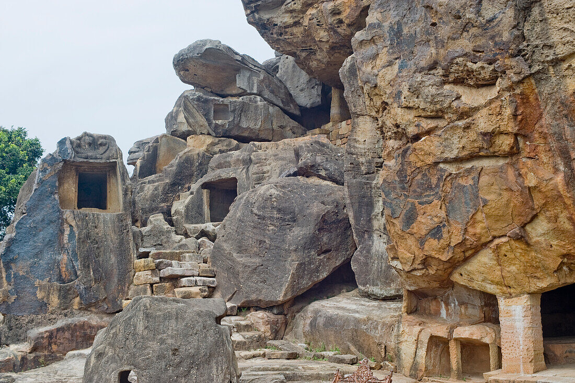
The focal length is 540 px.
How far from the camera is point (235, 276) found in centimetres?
1125

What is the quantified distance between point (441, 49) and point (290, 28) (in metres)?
9.06

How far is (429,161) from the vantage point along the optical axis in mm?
7883

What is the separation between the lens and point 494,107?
7.05 meters

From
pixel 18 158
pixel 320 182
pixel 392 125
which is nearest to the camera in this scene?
pixel 392 125

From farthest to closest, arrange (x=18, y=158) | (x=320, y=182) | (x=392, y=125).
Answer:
(x=18, y=158) > (x=320, y=182) > (x=392, y=125)

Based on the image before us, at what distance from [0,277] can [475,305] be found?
8511 mm

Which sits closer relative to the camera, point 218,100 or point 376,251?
point 376,251

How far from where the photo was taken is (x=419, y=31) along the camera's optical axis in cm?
792

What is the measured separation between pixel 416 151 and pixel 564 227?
224 centimetres

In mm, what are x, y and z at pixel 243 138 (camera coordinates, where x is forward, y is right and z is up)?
(19453, -1567, 1914)

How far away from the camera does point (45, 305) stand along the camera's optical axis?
10188 millimetres

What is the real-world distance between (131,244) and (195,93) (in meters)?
9.50

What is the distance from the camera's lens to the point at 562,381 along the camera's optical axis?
650 cm

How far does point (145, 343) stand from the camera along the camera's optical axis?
550 cm

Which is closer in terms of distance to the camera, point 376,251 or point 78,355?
point 78,355

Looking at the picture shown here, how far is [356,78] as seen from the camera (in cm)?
1136

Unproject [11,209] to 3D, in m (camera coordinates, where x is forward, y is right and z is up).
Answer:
(17.75, -9.03, -0.58)

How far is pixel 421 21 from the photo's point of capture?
7895mm

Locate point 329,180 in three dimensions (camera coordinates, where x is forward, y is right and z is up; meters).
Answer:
(12.61, 0.98, 0.27)

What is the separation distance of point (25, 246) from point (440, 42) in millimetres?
8337

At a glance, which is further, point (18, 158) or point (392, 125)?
point (18, 158)

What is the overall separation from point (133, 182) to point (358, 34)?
466 inches
